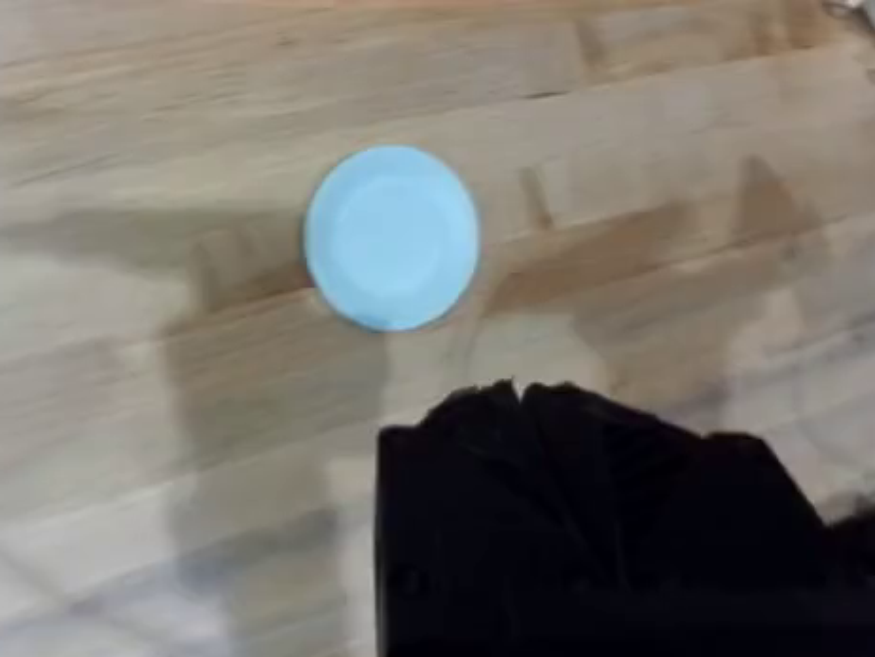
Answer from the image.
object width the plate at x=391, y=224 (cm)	11.4
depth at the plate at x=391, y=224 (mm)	437
